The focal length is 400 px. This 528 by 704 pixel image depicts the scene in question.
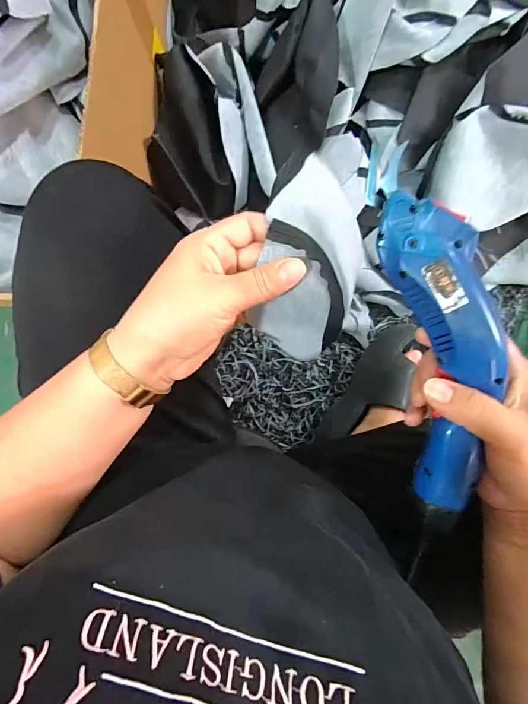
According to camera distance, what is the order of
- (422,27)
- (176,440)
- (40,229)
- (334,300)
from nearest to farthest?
1. (334,300)
2. (40,229)
3. (176,440)
4. (422,27)

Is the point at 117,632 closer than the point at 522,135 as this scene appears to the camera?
Yes

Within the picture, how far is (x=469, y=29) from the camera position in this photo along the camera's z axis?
52.4 centimetres

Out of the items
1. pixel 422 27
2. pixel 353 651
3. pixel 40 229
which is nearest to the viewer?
pixel 353 651

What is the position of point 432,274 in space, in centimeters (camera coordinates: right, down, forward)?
(9.6, -4.4, 22.6)

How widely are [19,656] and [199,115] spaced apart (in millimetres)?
647

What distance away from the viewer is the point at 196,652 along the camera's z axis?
0.178m

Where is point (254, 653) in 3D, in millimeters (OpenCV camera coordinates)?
(-5, 141, 186)

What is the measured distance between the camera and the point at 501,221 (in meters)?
0.625

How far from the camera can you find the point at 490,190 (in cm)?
59.8

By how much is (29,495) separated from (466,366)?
0.276 m

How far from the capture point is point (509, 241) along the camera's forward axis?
25.83 inches

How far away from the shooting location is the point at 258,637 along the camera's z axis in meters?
0.188

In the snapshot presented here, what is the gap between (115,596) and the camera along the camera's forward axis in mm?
177

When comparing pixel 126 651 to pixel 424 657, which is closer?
pixel 126 651

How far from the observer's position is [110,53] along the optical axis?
0.457m

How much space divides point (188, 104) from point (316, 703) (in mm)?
684

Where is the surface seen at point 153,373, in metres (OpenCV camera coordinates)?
(-0.070, 0.013, 0.253)

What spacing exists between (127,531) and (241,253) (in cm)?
18.2

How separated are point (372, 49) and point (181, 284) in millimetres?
521

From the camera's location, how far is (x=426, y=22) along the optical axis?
0.533 m

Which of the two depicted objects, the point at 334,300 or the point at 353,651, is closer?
the point at 353,651

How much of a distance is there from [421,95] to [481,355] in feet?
1.688
